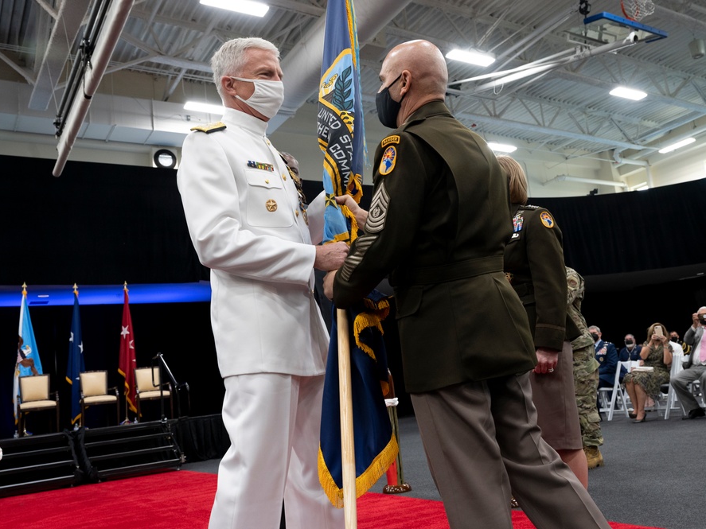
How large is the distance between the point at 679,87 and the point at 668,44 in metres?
1.11

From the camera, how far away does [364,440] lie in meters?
1.71

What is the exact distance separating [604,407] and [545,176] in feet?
24.3

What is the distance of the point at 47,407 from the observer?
7.90 m

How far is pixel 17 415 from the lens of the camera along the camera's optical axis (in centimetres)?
785

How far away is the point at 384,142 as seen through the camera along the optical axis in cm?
153

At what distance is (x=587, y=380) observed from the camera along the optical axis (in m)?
3.73

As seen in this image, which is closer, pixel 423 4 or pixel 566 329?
pixel 566 329

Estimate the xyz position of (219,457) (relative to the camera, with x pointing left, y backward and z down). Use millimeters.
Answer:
(1755, -8581, 2530)

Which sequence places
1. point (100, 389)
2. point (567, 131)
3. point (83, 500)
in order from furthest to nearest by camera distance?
point (567, 131) → point (100, 389) → point (83, 500)

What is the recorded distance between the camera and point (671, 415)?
316 inches

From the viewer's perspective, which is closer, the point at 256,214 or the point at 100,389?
the point at 256,214

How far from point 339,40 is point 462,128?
0.66m

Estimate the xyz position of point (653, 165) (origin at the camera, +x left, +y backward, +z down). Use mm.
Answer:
(-7409, -15810, -2431)

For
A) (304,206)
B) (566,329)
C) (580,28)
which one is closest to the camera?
(304,206)

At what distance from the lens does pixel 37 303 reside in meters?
10.3

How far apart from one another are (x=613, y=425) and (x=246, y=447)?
277 inches

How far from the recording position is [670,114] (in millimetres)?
14110

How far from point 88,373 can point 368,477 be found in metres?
7.66

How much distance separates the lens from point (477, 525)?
1.36 meters

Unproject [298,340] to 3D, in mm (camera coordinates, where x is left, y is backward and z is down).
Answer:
(140, -1683, 197)

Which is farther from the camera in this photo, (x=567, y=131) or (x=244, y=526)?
(x=567, y=131)

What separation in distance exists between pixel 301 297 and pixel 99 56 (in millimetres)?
5803
